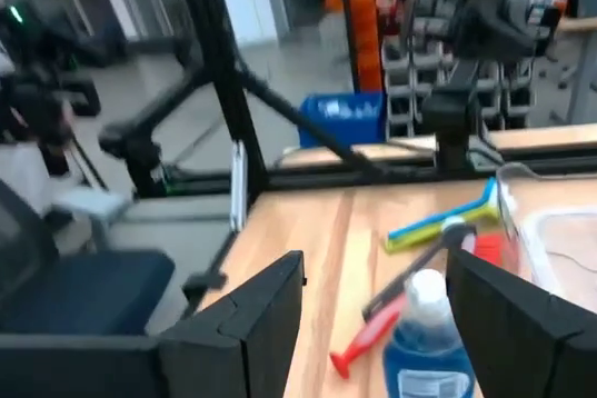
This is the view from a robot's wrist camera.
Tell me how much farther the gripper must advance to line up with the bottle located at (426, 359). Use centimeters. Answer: About 10 centimeters.
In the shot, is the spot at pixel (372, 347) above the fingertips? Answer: No.
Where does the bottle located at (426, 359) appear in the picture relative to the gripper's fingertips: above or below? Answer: In the picture, the bottle located at (426, 359) is below the gripper's fingertips.
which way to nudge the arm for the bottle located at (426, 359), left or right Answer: From what I can see, right.
